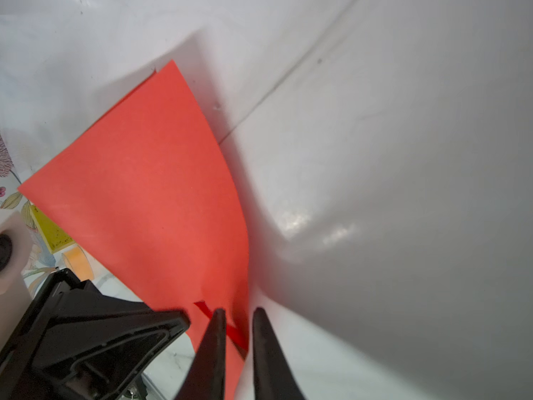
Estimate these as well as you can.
Prompt: To push the small yellow block at column 56, row 238 off the farther of the photo's left and right edges, which side of it do I poke, right or left?
Response: Left.

Prompt: To push the small yellow block at column 56, row 238 away from the gripper, which side of it should your hand go on, right or left, as seen from the camera?
Response: Right.

Prompt: Suppose another picture is butted against this photo's left edge. Is the paper at column 137, row 190 nearer that shared border than the opposite edge?
Response: Yes.

Prompt: Suppose a robot must pull the paper at column 137, row 190, not push it, so it lines up with the image centre. Which side of the paper at column 137, row 190 should the gripper hold, left or right?
Response: Right.

